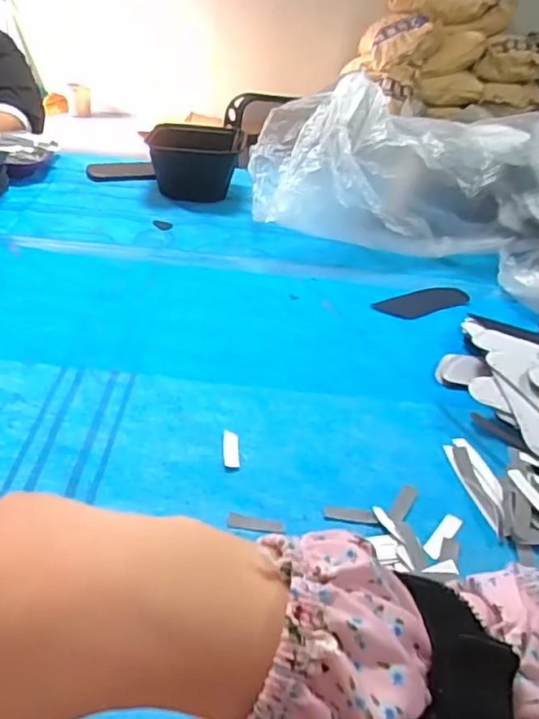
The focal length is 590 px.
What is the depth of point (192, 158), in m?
0.963
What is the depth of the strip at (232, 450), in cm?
54.7
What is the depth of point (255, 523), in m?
0.482
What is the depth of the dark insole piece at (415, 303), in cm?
76.7
